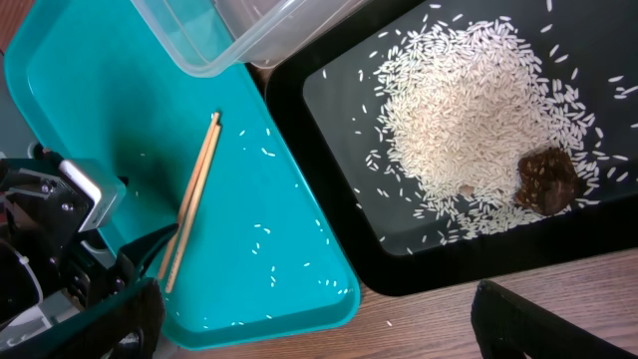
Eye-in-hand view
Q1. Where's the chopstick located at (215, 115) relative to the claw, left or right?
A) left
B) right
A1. A

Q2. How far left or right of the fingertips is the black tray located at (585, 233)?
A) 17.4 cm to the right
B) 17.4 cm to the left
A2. A

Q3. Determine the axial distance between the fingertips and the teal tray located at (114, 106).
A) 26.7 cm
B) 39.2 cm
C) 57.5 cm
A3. A

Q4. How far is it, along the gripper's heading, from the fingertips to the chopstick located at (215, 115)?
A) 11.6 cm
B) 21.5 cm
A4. B

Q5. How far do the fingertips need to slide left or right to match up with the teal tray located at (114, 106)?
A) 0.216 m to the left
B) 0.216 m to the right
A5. A

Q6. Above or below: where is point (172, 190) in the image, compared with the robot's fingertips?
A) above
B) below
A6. A

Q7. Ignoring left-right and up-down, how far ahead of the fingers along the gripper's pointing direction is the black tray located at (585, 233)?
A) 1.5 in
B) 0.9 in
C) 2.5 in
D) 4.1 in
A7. D

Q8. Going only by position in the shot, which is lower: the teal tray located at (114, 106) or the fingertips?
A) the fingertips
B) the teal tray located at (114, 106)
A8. A

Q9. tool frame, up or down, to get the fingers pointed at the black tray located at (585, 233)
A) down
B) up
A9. A

